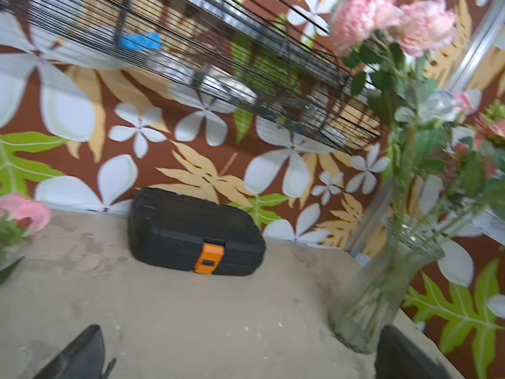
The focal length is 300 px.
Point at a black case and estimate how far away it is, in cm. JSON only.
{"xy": [175, 222], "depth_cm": 49.8}
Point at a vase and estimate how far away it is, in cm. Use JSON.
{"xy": [368, 302], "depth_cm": 52.2}
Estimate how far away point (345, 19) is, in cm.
33.5
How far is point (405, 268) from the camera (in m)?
0.49
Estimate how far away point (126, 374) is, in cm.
33.4
